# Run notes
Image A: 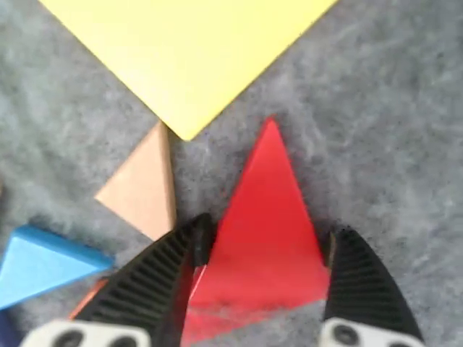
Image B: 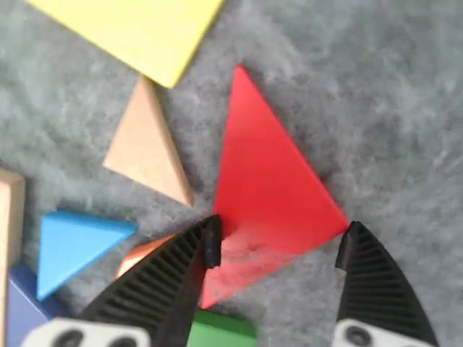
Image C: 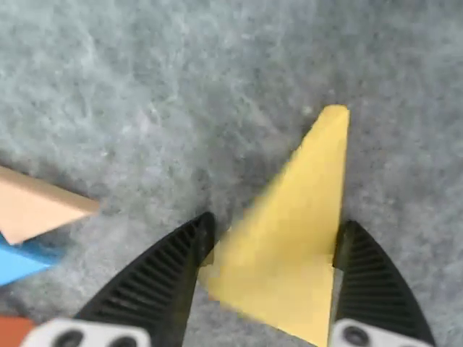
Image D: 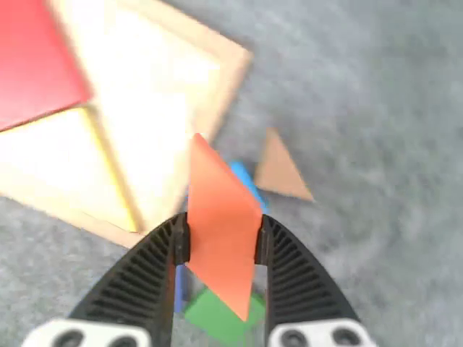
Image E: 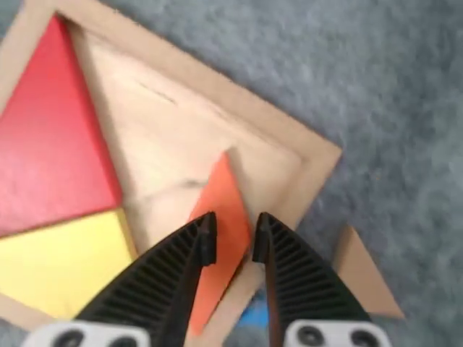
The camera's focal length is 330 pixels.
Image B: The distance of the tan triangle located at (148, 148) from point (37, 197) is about 5 cm.
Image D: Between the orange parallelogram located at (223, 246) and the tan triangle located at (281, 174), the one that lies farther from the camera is the tan triangle.
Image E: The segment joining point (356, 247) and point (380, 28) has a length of 9 cm.
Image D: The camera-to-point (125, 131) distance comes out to 17 cm.
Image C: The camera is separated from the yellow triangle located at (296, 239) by 11 cm.
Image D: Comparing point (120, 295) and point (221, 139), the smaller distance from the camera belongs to point (120, 295).
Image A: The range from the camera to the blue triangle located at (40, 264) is 11 cm.
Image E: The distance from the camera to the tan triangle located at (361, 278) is 14 cm.
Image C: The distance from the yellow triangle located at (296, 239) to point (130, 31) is 9 cm.
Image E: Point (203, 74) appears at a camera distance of 12 cm.
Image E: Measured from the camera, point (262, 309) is 13 cm away.
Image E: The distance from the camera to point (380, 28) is 13 cm.
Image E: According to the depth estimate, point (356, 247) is 14 cm from the camera.
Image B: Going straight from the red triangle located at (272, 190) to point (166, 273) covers 4 cm.
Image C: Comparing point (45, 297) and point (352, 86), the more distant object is point (45, 297).
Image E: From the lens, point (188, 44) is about 12 cm away.
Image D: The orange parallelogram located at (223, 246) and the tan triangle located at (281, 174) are 7 cm apart.
